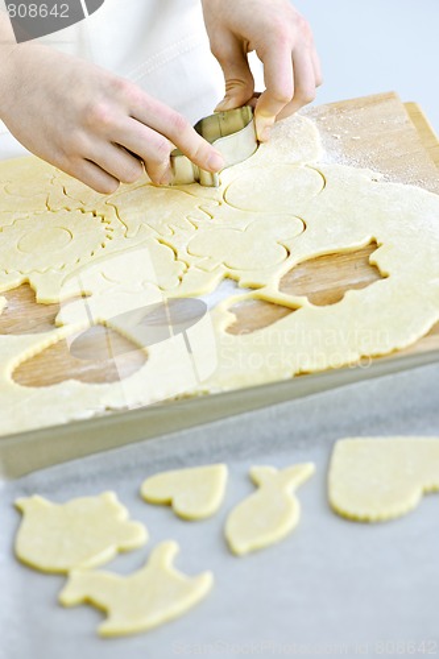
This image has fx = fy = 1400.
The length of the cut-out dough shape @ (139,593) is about 70 millimetres.
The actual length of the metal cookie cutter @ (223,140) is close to 70 millimetres.
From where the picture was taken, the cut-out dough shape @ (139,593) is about 642 millimetres away.
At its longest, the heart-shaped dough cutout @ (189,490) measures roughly 41 millimetres.
